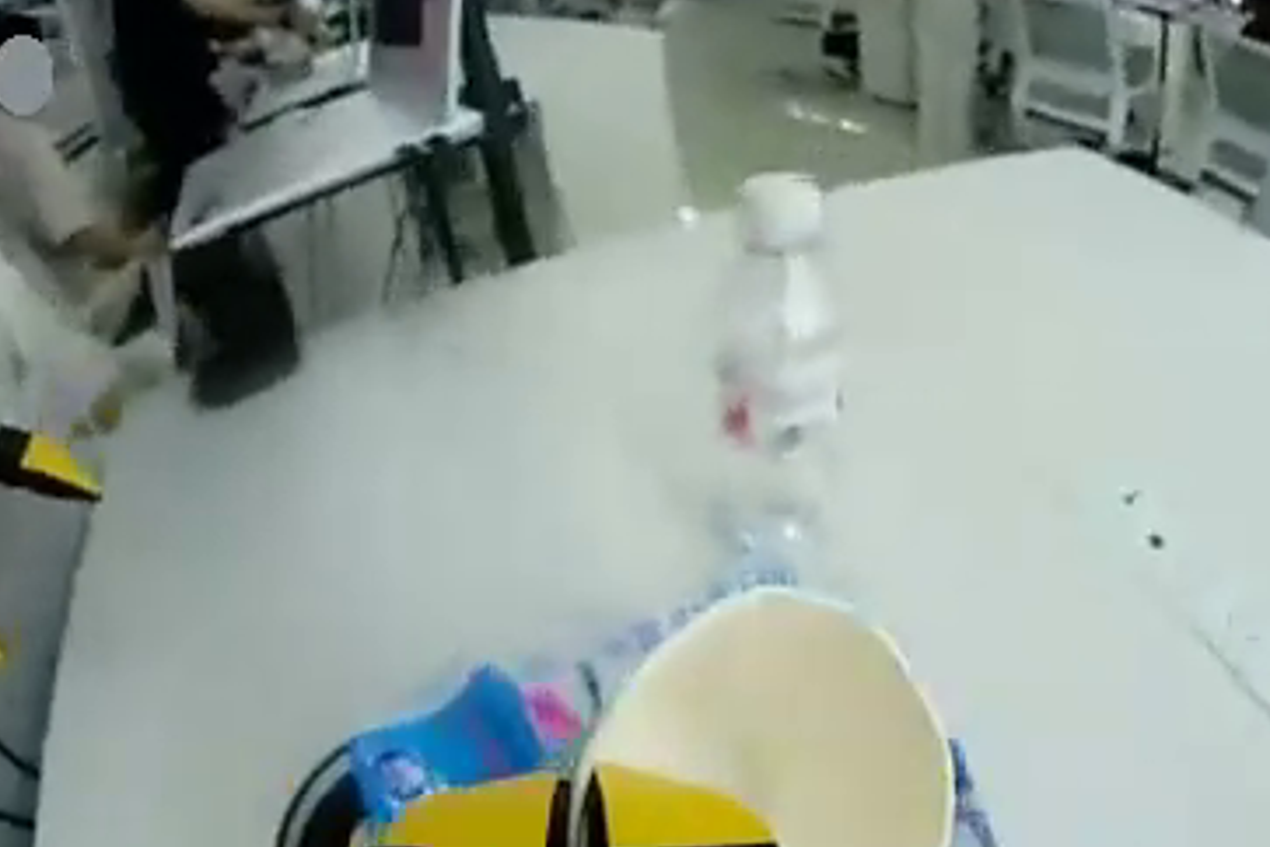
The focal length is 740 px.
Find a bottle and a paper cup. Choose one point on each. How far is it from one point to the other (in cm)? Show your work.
Bottle: pixel (778, 337), depth ≈ 28.4 cm
Paper cup: pixel (785, 705), depth ≈ 12.4 cm
Offset in the image plane ≈ 10.0 cm
Depth offset = 28.4 - 12.4 = 16.0 cm
Straight-line distance = sqrt(offset in the image plane^2 + depth offset^2) = sqrt(10.0^2 + 16.0^2) = 18.9 cm
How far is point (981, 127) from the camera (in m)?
3.014
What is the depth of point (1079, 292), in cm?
50.2
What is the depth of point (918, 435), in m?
0.405
